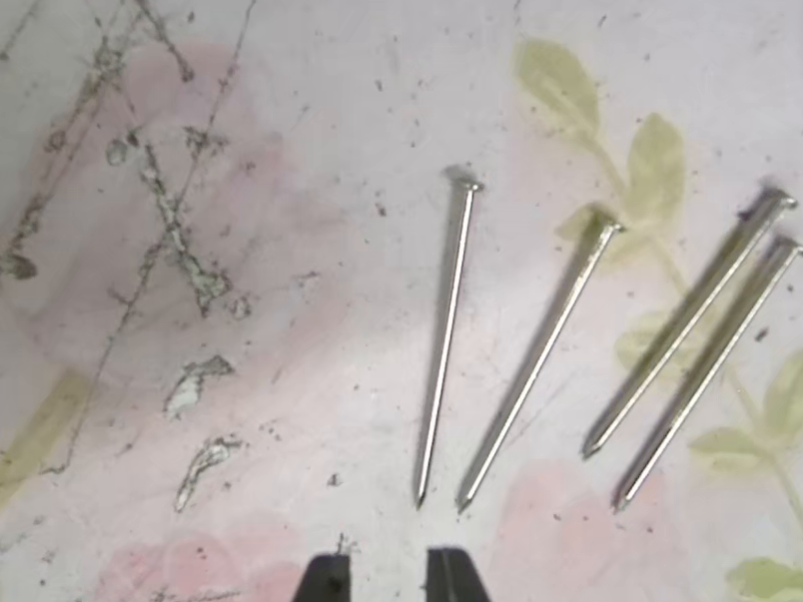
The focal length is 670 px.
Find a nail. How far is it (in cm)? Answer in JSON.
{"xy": [771, 204], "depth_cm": 15.8}
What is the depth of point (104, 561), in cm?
15.5
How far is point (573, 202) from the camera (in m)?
0.15
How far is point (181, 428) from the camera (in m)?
0.15
